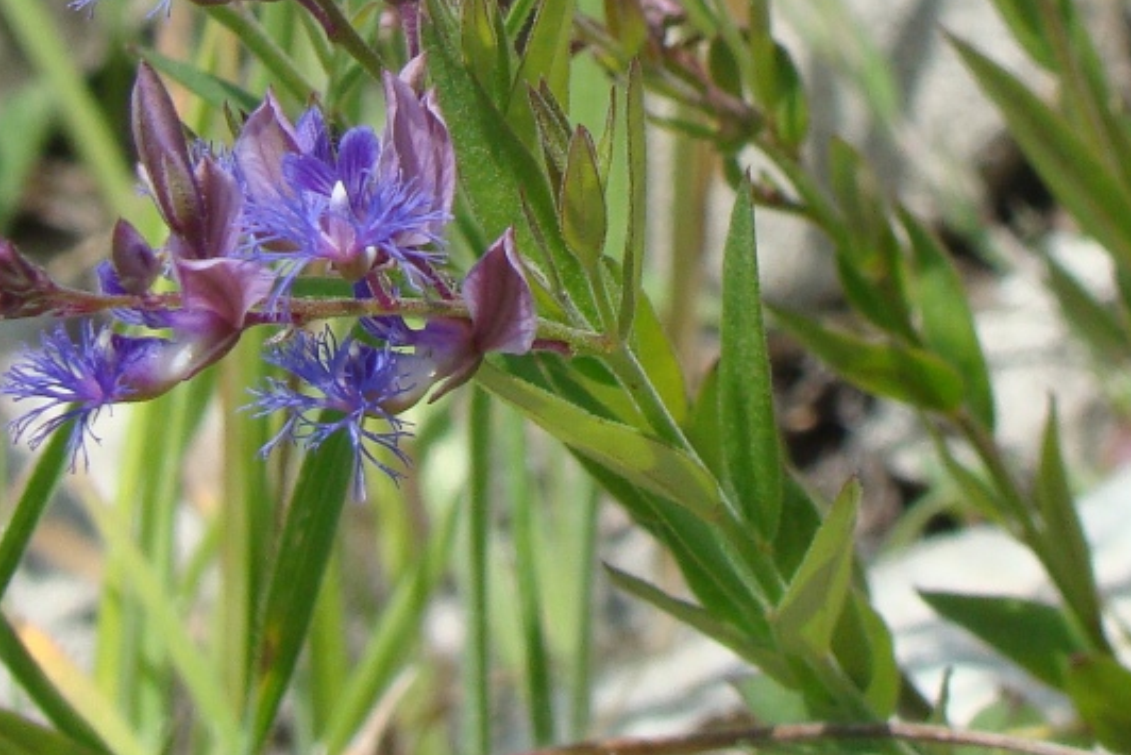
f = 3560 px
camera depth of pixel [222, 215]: 20.3 cm
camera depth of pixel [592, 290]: 20.7 cm
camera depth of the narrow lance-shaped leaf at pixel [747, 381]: 22.2 cm
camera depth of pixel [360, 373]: 20.2 cm
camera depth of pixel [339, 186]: 20.2 cm
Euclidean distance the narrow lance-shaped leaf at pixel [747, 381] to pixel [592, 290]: 1.8 cm
